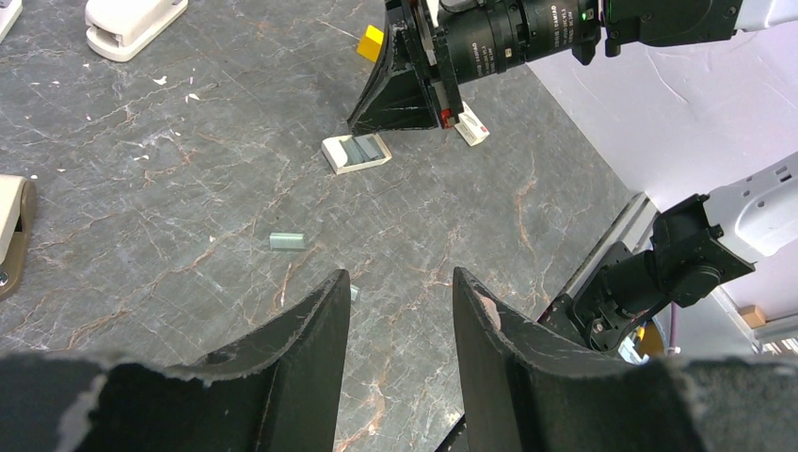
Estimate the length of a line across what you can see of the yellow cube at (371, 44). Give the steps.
True span ≈ 3.4 cm
Edge pixels: (365, 57), (379, 29)
Apparent span = √((379 - 365)² + (57 - 29)²) = 31 px
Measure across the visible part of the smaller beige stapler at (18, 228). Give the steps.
True span ≈ 5.8 cm
Edge pixels: (18, 177), (18, 286)
Apparent span = 286 - 177 = 109 px
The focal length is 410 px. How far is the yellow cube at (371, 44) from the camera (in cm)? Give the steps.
Depth = focal length · true span / apparent span = 410 · 3.4 / 31 = 45.0 cm
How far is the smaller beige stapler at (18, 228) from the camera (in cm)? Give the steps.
Depth = focal length · true span / apparent span = 410 · 5.8 / 109 = 21.8 cm
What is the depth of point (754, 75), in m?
0.568
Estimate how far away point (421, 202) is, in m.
0.405
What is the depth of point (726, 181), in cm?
63.7
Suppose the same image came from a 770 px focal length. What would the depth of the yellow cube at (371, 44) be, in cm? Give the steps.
Depth = focal length · true span / apparent span = 770 · 3.4 / 31 = 84.5 cm
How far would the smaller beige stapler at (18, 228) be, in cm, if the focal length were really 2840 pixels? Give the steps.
Depth = focal length · true span / apparent span = 2840 · 5.8 / 109 = 151.1 cm
